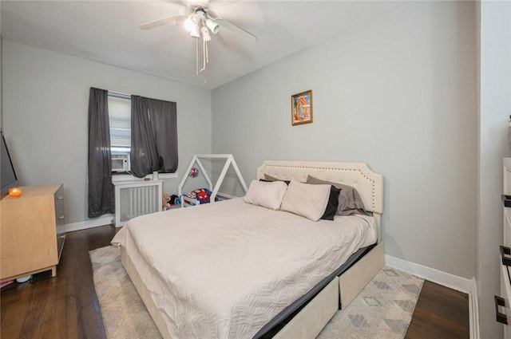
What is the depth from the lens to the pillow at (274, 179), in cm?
294.1
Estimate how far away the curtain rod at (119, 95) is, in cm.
344.9
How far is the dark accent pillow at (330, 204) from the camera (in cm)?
205.7
